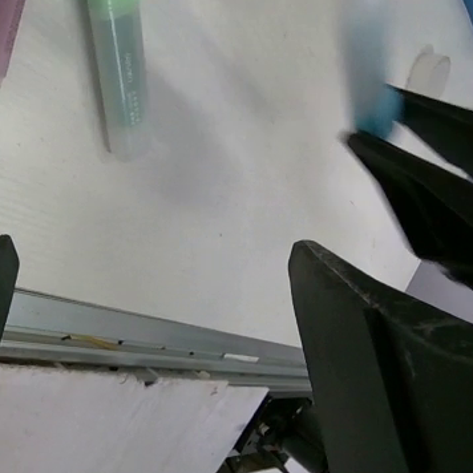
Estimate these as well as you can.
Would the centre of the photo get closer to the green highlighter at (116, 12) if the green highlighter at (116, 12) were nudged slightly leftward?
no
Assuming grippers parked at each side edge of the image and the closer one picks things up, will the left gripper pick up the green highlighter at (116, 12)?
yes
